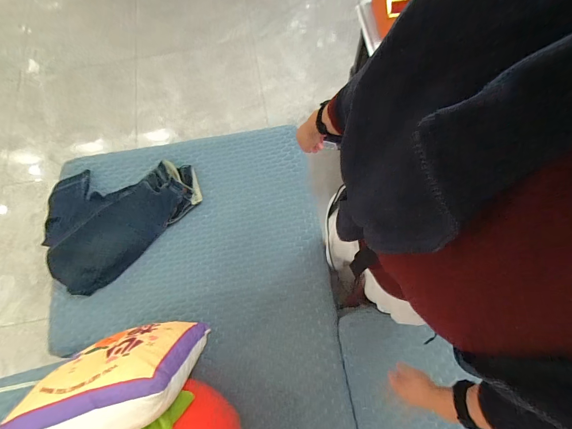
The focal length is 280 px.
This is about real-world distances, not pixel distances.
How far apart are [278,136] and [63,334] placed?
3.453ft

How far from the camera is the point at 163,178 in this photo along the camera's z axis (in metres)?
1.044

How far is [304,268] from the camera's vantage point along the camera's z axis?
984 mm

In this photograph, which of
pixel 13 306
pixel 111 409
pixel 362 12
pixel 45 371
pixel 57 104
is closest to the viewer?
pixel 111 409

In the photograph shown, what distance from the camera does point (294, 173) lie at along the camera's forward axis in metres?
1.092

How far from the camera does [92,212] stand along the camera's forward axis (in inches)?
41.30

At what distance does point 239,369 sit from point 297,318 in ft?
0.789

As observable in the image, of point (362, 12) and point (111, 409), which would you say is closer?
point (111, 409)

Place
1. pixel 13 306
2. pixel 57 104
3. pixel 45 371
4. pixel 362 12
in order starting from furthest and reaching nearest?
1. pixel 57 104
2. pixel 13 306
3. pixel 362 12
4. pixel 45 371

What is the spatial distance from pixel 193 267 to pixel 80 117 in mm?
1293

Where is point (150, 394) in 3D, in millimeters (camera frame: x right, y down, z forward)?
(-281, 372, 589)

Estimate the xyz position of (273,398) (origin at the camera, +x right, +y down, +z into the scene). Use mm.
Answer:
(-39, 570, 880)

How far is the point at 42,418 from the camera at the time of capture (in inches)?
24.10

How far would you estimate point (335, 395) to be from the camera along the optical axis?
2.880 ft

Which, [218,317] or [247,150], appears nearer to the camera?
[218,317]

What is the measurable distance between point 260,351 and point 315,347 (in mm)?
178

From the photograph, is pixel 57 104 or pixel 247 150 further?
pixel 57 104

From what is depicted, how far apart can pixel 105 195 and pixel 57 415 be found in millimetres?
727

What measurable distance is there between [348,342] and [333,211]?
0.452 metres

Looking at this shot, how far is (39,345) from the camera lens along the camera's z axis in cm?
134.4

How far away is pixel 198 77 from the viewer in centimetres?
171.0

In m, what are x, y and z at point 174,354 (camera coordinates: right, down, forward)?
(-0.283, 0.354, 0.719)

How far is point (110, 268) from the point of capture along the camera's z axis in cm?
99.8
